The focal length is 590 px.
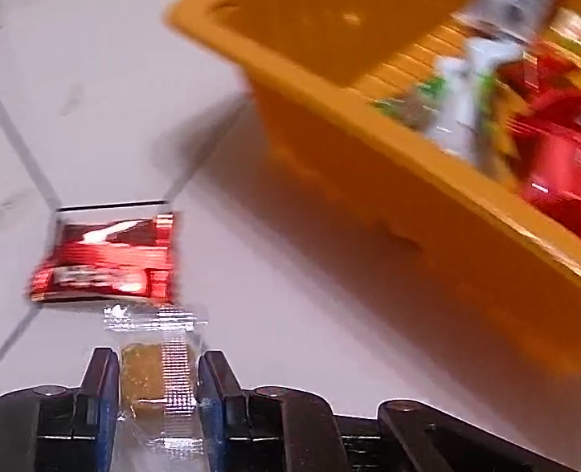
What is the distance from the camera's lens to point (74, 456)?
3.37 inches

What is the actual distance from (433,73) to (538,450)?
18.9 cm

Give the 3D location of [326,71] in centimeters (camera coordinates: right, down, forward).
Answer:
(1.8, -7.3, 26.4)

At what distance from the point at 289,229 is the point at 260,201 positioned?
1.8 cm

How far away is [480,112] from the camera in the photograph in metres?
0.228

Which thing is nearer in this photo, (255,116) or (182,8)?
(182,8)

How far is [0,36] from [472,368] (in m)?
0.311

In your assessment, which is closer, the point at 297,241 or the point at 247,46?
the point at 247,46

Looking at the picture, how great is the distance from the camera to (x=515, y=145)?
0.773 feet

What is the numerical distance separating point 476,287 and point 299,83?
3.48 inches

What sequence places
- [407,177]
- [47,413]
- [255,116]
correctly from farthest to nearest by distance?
[255,116], [407,177], [47,413]

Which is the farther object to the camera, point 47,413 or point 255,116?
point 255,116

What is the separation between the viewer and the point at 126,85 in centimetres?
28.2

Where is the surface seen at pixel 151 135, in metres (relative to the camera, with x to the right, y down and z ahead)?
(-0.061, -0.045, 0.258)

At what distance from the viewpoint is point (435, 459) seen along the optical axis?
7.6cm

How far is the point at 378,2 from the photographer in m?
0.273

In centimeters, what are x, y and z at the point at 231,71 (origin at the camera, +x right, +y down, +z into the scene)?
(-2.8, -8.2, 29.1)

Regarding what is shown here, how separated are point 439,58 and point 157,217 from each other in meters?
0.180

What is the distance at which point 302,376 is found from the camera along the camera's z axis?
187mm

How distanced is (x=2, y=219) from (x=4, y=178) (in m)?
0.026

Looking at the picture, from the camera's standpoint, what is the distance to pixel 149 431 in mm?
130

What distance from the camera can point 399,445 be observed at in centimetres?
8.2

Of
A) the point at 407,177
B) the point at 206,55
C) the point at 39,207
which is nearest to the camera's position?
the point at 407,177
